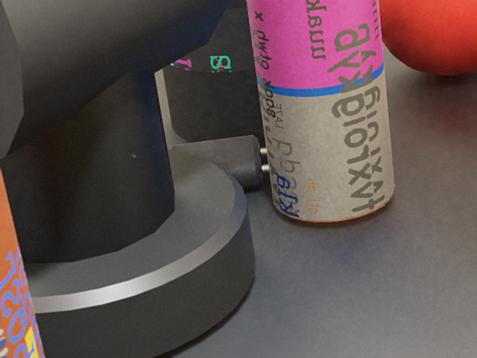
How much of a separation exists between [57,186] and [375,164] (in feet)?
0.47

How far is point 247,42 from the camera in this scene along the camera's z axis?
1.957ft

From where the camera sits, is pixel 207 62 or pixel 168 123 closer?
pixel 207 62

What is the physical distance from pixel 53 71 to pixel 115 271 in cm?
8.3

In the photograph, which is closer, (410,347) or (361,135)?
(410,347)

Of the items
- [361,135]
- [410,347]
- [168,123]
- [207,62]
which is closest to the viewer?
[410,347]

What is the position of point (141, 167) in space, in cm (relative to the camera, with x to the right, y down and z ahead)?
(-3.5, -0.4, 46.4)

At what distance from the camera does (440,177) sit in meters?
0.56

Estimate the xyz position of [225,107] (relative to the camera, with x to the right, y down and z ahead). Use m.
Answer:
(-0.006, -0.034, 0.613)

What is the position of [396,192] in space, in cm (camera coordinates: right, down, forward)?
(6.9, 0.6, 55.7)

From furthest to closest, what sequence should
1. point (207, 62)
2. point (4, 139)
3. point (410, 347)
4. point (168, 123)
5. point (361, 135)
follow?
point (168, 123) > point (207, 62) > point (361, 135) > point (410, 347) > point (4, 139)

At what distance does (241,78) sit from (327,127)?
0.334 ft

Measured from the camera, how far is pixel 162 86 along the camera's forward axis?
2.328ft

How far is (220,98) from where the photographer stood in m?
0.61

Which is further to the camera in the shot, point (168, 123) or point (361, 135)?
point (168, 123)

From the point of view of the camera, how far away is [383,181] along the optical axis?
53.5cm

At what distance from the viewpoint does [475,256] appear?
1.636 ft

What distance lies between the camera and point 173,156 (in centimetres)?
53.7

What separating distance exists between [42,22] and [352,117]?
159mm

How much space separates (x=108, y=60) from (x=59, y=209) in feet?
0.20

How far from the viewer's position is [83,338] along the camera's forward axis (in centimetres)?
44.6

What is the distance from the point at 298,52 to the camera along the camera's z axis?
1.641ft

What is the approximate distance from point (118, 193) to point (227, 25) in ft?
0.52
